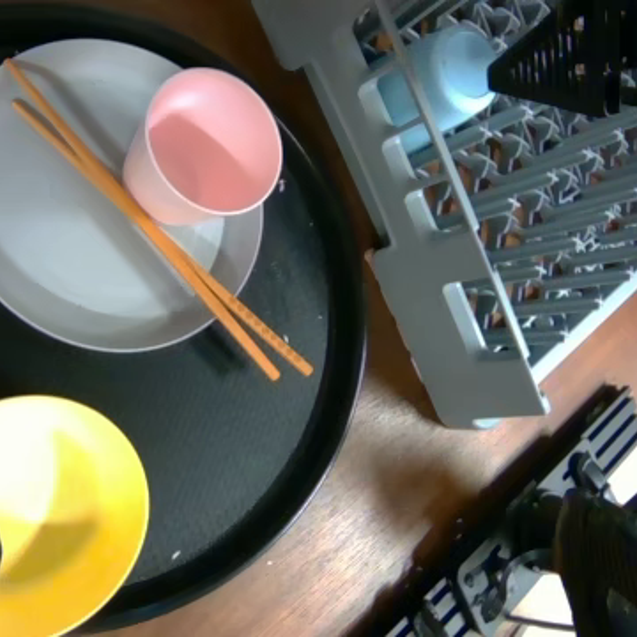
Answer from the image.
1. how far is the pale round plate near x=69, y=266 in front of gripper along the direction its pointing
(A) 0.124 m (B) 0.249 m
(B) 0.249 m
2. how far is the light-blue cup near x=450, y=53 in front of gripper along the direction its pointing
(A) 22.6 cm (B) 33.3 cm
(B) 33.3 cm
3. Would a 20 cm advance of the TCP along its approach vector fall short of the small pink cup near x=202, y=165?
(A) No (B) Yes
(B) Yes
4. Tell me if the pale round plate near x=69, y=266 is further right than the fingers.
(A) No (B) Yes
(A) No
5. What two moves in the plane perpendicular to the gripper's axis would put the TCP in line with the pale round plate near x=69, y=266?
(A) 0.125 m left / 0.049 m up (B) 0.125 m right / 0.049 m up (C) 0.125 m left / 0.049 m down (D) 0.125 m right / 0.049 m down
(C) 0.125 m left / 0.049 m down
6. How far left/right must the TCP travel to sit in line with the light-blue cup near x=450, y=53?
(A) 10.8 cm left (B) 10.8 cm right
(B) 10.8 cm right
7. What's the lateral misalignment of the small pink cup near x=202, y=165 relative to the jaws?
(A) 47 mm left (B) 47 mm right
(A) 47 mm left
